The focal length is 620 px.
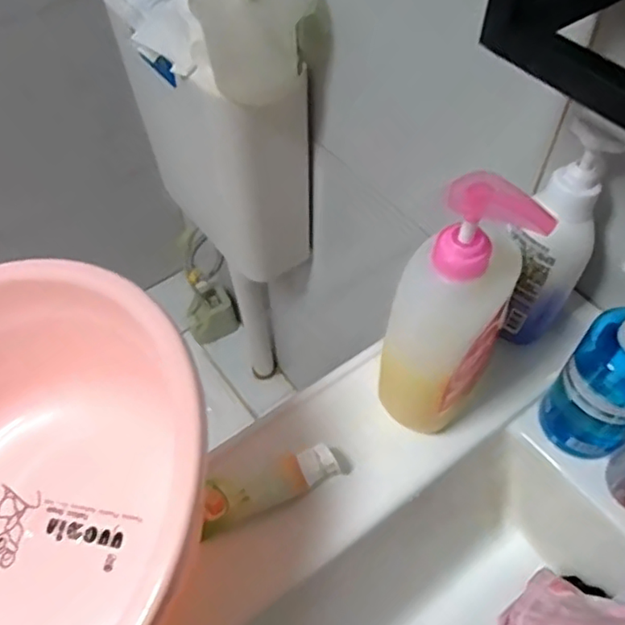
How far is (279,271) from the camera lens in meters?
1.038

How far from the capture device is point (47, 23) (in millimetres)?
1192

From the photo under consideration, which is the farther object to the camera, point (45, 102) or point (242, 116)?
point (45, 102)

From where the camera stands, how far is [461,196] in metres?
0.351

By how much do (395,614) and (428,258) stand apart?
0.342m

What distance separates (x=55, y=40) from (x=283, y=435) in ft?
3.528

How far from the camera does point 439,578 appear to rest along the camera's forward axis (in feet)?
1.854

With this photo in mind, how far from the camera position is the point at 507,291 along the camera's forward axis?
0.411 m

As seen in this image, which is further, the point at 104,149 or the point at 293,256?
the point at 104,149

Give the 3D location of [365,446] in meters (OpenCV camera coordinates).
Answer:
(0.044, 0.111, 0.514)

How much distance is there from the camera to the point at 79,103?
4.521 feet

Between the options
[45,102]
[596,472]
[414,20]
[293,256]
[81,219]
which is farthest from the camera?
[81,219]

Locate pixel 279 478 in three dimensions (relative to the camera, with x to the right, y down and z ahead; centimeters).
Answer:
(-2.5, 12.8, 47.8)

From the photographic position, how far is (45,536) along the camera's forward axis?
47.1cm

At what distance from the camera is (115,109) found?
1.404 meters

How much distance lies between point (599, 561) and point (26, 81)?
1.340 meters

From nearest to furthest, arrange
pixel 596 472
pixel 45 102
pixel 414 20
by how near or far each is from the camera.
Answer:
pixel 596 472
pixel 414 20
pixel 45 102

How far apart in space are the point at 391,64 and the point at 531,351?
1.453ft

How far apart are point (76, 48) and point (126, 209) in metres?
0.432

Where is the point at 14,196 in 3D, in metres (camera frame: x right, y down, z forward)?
(-0.734, -0.285, 1.531)

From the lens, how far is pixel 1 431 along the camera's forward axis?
1.677 feet

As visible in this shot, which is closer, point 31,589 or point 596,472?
point 31,589

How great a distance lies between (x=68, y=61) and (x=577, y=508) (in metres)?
1.256
